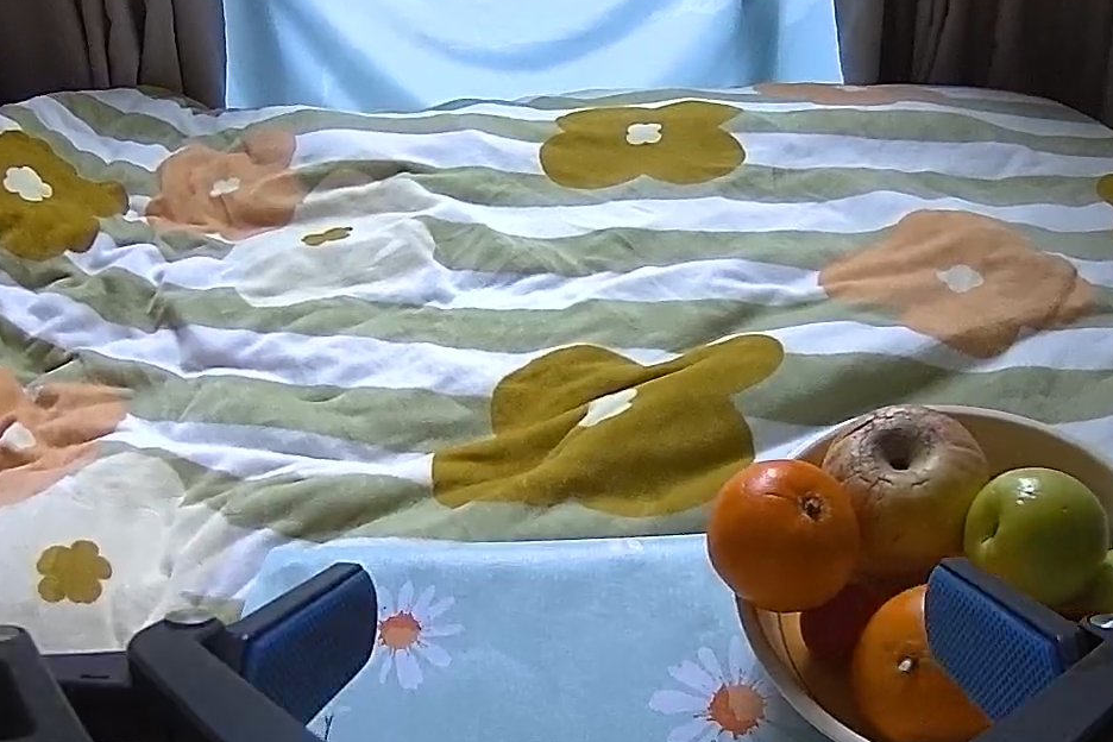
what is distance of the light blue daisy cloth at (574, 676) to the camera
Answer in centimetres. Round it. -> 34 centimetres.
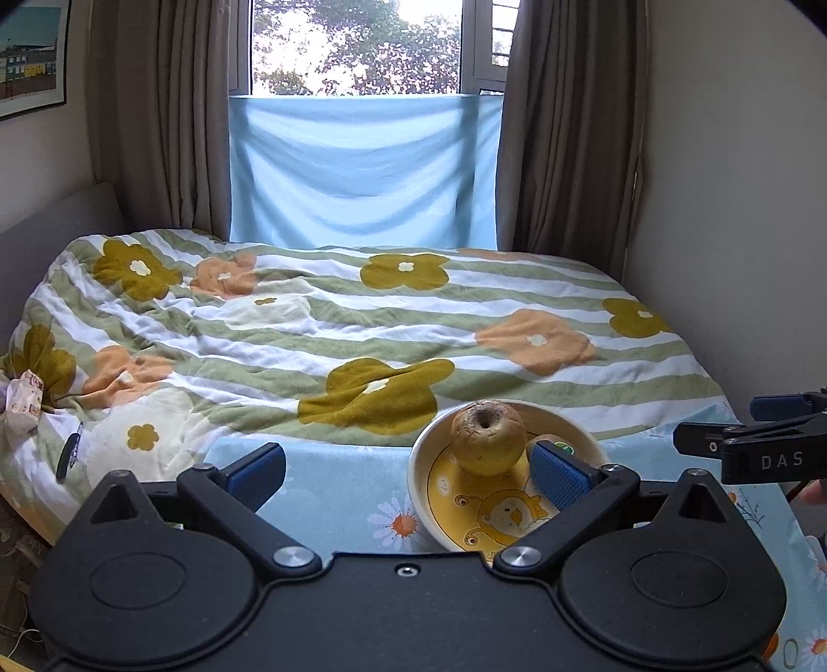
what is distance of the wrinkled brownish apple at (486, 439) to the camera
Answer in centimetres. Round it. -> 33 centimetres.
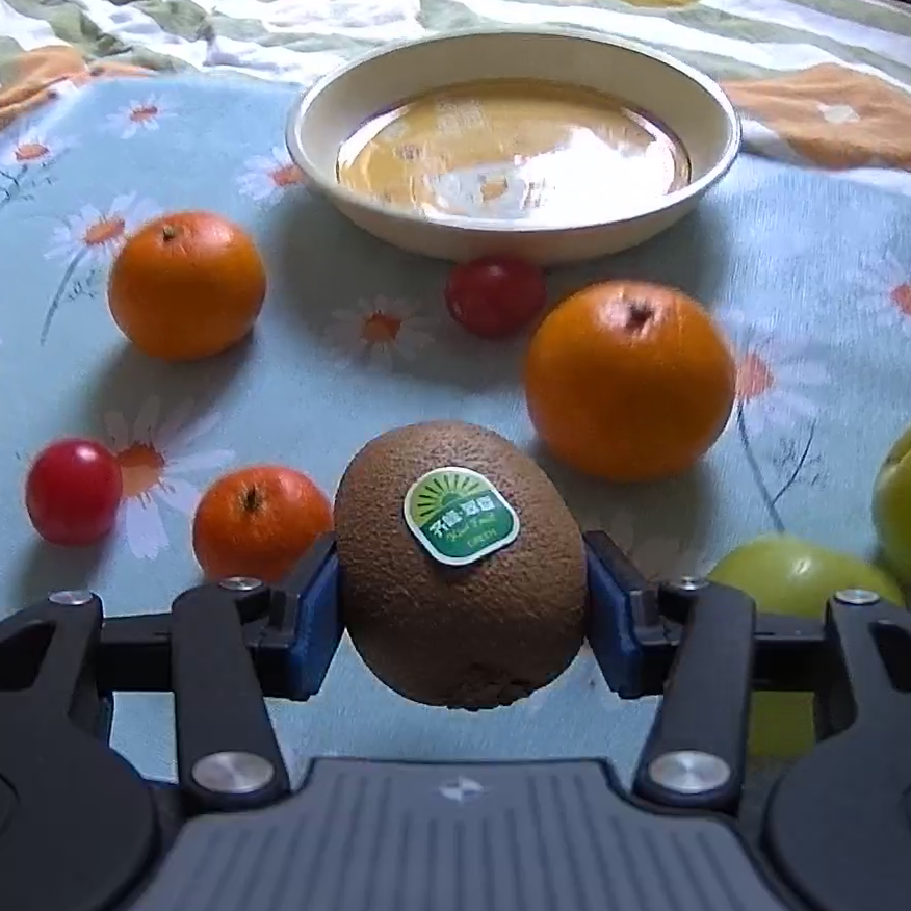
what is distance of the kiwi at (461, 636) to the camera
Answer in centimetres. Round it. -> 12 centimetres.
